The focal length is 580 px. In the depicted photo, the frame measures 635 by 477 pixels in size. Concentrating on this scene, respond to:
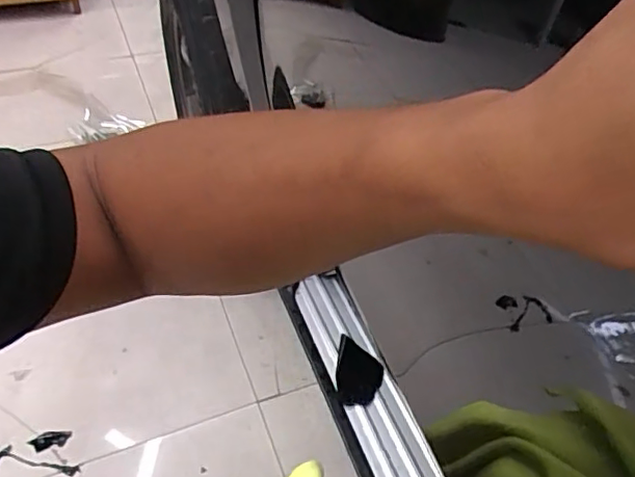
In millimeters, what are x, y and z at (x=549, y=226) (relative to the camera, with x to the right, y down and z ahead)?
(63, -3, 155)

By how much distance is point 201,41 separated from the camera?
125.5 cm

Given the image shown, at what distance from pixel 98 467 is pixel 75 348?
30.6 cm

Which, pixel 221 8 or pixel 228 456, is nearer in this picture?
pixel 228 456

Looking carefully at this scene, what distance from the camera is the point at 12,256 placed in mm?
290

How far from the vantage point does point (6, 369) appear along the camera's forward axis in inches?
52.05

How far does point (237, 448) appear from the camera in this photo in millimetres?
1184

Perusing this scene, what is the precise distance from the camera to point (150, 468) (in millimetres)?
1156

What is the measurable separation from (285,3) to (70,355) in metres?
1.196

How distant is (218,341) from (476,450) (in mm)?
809

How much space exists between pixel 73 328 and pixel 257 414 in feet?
1.589

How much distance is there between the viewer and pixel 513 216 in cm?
16.2

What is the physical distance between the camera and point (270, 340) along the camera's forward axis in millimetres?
1339

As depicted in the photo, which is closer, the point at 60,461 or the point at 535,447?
the point at 535,447

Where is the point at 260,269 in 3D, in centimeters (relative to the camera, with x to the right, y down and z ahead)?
(-2.7, 1.4, 27.4)

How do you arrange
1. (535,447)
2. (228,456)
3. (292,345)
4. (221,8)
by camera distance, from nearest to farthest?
1. (535,447)
2. (228,456)
3. (292,345)
4. (221,8)

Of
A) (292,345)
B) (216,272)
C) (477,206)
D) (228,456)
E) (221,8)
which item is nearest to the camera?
(477,206)

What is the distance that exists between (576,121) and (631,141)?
1.5 cm

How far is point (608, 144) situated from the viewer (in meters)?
0.130

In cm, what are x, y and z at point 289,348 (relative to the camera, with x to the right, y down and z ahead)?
(-6.2, 24.8, 131.9)

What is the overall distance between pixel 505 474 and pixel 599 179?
588 mm

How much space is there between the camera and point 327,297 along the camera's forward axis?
3.306ft

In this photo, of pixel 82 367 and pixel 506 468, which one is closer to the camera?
pixel 506 468
